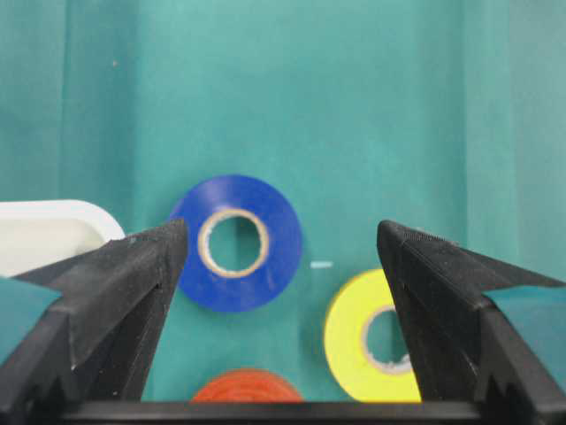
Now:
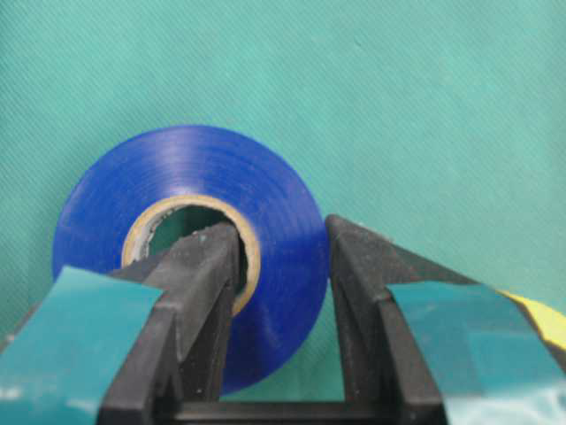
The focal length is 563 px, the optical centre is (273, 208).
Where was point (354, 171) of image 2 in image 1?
[319, 198]
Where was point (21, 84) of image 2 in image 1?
[139, 155]
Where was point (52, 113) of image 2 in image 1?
[156, 171]
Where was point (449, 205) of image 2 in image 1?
[372, 216]
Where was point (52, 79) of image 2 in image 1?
[156, 152]
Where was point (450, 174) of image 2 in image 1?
[372, 199]
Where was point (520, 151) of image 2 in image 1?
[409, 186]
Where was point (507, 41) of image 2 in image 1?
[400, 126]
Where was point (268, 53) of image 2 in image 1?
[272, 136]
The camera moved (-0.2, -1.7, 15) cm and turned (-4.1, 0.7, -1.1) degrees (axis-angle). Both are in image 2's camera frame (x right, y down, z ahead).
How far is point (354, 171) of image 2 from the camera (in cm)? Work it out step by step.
Same point in image 1: (319, 198)
Lens distortion: small
Corrected for the turn = (319, 198) rotated by (4.1, -0.7, 1.1) degrees = (313, 158)
Parallax in x = 313 − 354 = -41 px
Pixels from centre = 313 − 273 = 40 px
Depth = (focal length × move right − pixels from centre × move ahead) / parallax = (563 × (-0.2) − 40 × 15) / (-41) = (-112.6 − 600) / (-41) = -712.6 / (-41) = 17.4 cm
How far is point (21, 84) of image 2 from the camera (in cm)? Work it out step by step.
Same point in image 1: (139, 155)
Lens distortion: small
Corrected for the turn = (139, 155) rotated by (4.1, -0.7, 1.1) degrees = (132, 111)
Parallax in x = 132 − 21 = 111 px
Pixels from centre = 132 − 273 = -141 px
Depth = (focal length × move right − pixels from centre × move ahead) / parallax = (563 × (-0.2) − (-141) × 15) / 111 = (-112.6 − (-2115)) / 111 = 2002.4 / 111 = 18.0 cm
